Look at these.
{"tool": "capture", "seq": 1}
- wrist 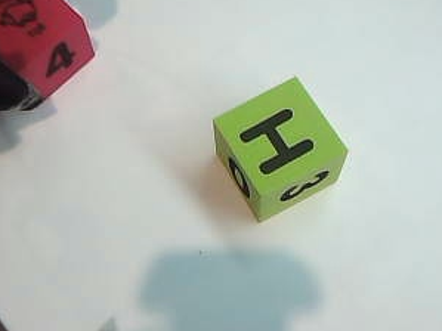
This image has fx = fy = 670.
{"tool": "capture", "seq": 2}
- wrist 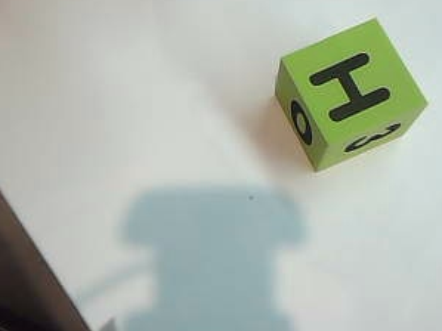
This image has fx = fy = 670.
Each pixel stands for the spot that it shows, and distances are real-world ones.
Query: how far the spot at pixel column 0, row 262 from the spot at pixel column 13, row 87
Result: 31.4 inches
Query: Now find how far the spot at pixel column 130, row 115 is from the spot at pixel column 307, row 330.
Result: 5.7 inches
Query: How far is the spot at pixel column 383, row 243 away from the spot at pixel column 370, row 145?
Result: 1.9 inches
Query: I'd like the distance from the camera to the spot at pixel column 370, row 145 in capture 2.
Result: 13.9 inches
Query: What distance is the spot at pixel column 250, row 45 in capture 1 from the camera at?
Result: 16.6 inches
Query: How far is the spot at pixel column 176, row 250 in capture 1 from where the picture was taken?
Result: 14.9 inches
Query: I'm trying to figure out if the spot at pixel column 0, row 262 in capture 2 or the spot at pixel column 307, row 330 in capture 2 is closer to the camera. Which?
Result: The spot at pixel column 307, row 330 in capture 2
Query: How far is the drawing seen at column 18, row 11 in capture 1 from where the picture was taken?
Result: 14.9 inches
